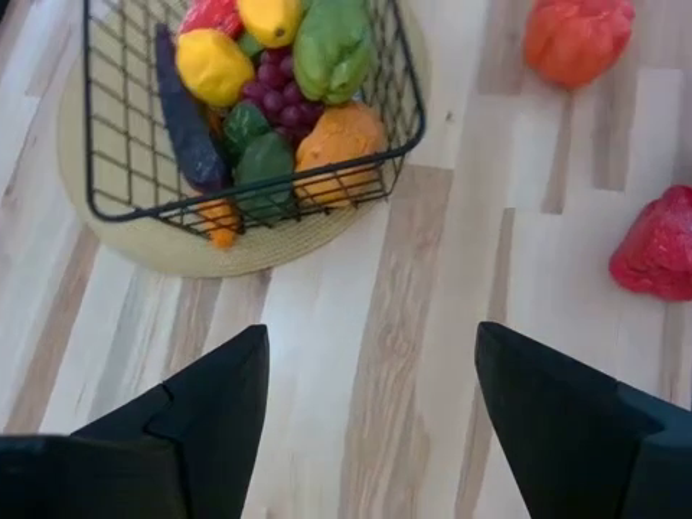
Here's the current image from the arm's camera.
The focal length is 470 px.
Q1. Move the end effector until it points at the dark purple eggplant — how far in each direction, sideways and vertical?
1. 108 mm to the left and 2 mm up 2. 108 mm to the right and 2 mm up
A1. 1

Q2. how far till the fingertips are even with the dark purple eggplant
1. 123 mm 2. 592 mm 3. 270 mm
A2. 3

